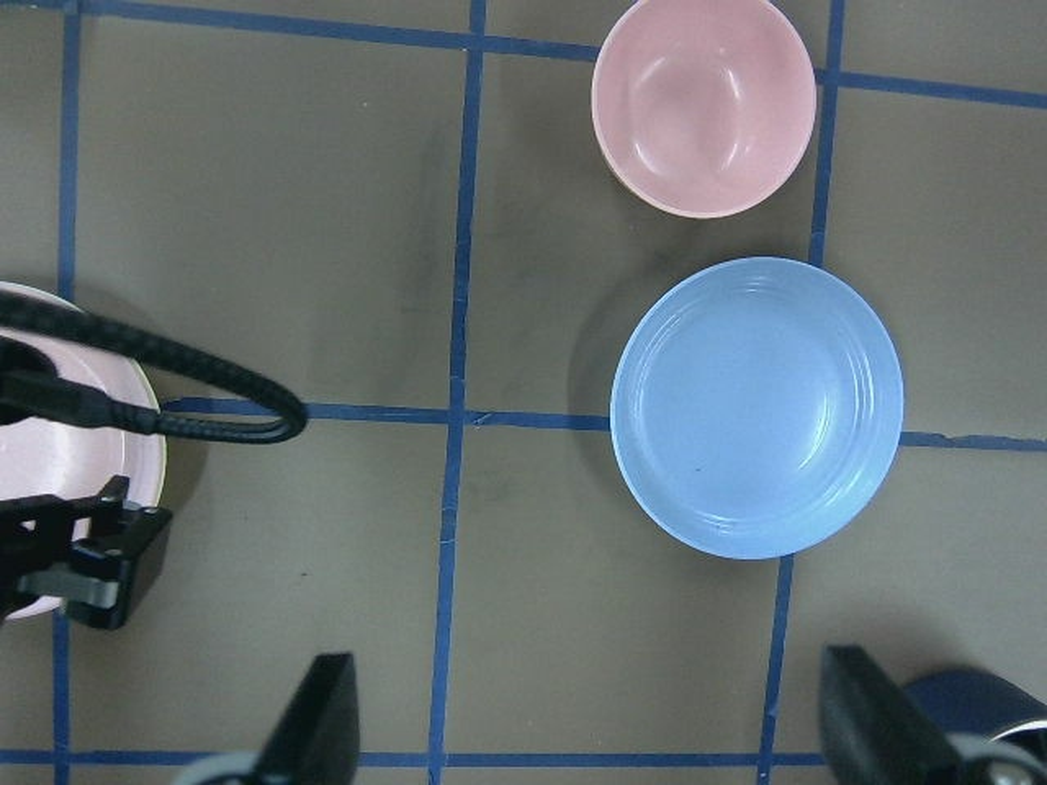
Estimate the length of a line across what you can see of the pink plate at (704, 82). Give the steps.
Real span: about 13.4 cm
Edges: (593, 108), (815, 108)
Span in pixels = 815 - 593 = 222 px
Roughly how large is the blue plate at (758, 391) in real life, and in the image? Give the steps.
Real span: about 20.3 cm
Edges: (756, 257), (756, 558)
Span in pixels = 558 - 257 = 301 px
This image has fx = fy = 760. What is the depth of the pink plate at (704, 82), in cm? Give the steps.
Depth = focal length * real span / span in pixels = 760 * 13.4 / 222 = 45.9 cm
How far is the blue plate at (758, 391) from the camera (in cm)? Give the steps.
Depth = focal length * real span / span in pixels = 760 * 20.3 / 301 = 51.3 cm
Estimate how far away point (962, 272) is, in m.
0.531
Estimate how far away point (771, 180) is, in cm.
46.9
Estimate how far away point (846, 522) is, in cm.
51.9
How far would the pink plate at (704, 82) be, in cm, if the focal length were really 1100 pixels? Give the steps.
Depth = focal length * real span / span in pixels = 1100 * 13.4 / 222 = 66.4 cm
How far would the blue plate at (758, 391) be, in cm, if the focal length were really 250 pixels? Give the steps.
Depth = focal length * real span / span in pixels = 250 * 20.3 / 301 = 16.9 cm
